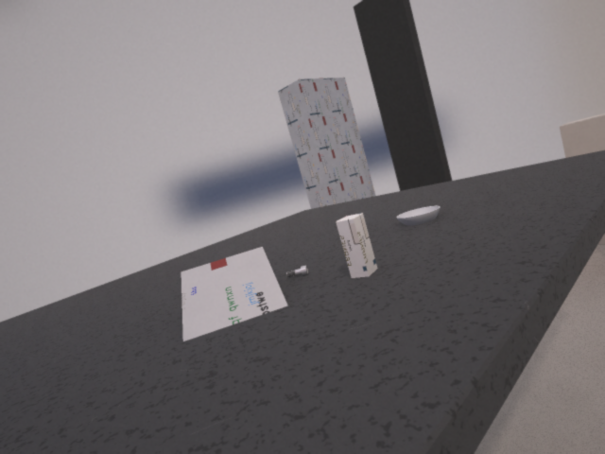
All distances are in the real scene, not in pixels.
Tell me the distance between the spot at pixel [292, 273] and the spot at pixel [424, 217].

24.0 cm

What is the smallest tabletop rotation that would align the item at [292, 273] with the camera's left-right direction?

8°

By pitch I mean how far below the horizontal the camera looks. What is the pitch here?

7°

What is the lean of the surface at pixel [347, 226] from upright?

0°

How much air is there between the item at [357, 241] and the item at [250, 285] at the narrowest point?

7.6 cm

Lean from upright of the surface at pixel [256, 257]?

69°

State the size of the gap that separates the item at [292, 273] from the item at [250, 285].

1.8 cm

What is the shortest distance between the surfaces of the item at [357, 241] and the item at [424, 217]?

20.3 cm

